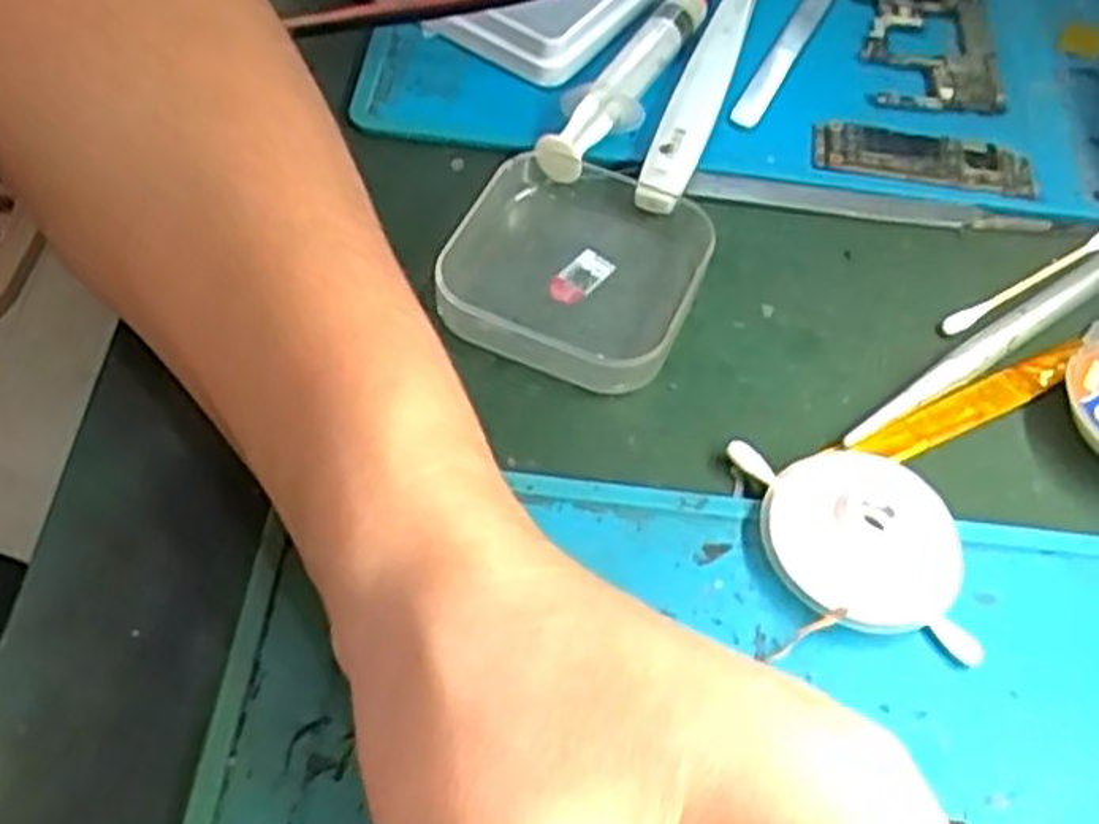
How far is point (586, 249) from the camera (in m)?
0.265
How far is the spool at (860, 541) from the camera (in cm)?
23.4
